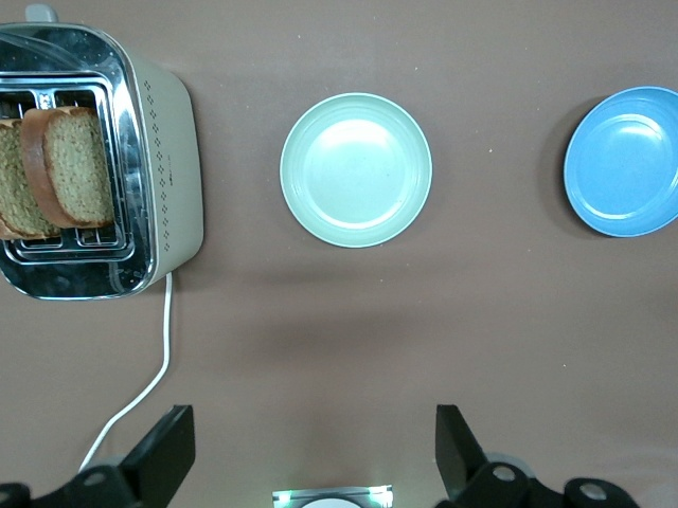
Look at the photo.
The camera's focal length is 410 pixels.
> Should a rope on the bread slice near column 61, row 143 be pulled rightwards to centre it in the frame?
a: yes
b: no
a
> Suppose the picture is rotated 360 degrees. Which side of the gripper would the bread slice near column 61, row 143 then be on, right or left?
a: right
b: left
b
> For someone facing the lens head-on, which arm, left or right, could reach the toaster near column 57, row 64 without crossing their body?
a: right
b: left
a
